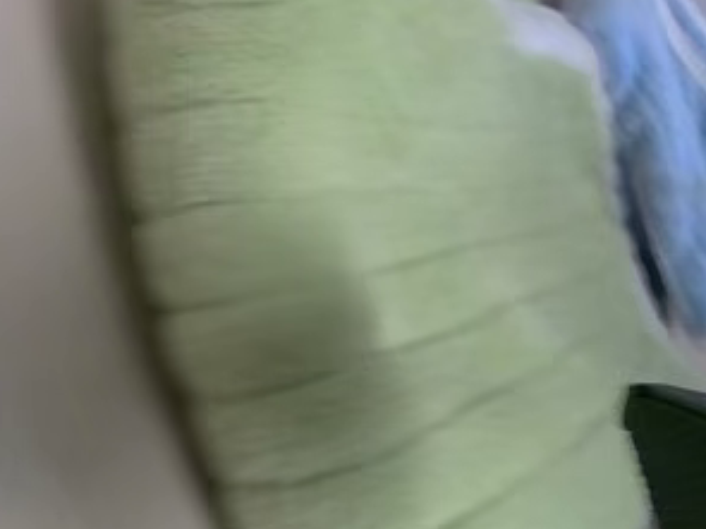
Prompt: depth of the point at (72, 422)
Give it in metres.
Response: 0.104

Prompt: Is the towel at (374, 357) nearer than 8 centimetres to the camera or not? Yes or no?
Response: No.

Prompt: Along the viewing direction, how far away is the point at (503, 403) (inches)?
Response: 5.9

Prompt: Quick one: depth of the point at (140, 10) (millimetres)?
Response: 117

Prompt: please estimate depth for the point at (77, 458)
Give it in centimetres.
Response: 10.3

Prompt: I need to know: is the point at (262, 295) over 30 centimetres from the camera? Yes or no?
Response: No.

